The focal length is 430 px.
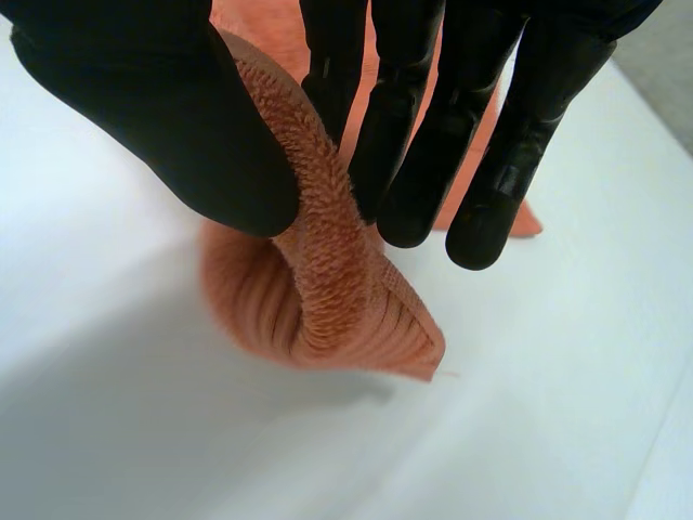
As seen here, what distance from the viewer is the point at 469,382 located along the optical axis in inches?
9.63

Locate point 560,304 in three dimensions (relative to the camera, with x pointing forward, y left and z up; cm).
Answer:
(30.6, -15.7, -3.5)

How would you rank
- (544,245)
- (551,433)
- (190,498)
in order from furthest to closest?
1. (544,245)
2. (551,433)
3. (190,498)

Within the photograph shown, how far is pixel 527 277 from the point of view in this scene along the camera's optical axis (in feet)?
0.991

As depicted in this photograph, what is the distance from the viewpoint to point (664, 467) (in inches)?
11.50

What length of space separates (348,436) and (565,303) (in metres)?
0.198

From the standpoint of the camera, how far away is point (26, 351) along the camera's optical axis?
162 millimetres

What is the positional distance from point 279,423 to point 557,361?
194 mm

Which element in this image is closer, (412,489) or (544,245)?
(412,489)

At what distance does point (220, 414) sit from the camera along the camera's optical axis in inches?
7.17

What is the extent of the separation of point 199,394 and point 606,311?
11.97 inches

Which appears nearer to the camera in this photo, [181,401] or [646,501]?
[181,401]

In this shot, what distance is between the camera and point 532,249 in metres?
0.316

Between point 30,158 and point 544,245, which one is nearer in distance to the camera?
point 30,158

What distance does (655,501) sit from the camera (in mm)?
275

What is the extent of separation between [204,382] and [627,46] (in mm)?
692

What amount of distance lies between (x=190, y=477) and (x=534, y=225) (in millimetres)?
283

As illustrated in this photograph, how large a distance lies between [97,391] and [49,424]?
0.061 ft

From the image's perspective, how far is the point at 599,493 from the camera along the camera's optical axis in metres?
0.257

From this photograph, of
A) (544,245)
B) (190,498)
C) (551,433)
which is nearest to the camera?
(190,498)

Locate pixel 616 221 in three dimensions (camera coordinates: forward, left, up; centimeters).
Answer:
(39.1, -25.3, 3.2)

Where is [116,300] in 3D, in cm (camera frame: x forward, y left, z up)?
(18.1, 9.6, -1.9)

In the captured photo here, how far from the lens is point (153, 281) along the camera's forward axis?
19.1 centimetres
